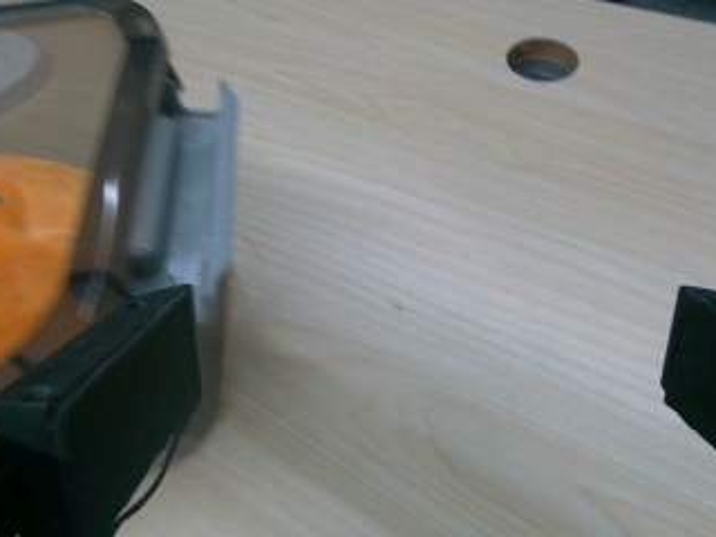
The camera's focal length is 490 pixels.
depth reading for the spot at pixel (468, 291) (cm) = 24.8
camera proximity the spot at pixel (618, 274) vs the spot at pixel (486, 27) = spot at pixel (618, 274)
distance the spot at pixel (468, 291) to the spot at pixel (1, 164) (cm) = 20.0
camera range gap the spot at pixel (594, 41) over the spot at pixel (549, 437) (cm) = 13.2
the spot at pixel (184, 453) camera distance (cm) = 22.5
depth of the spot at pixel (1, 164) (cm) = 17.2
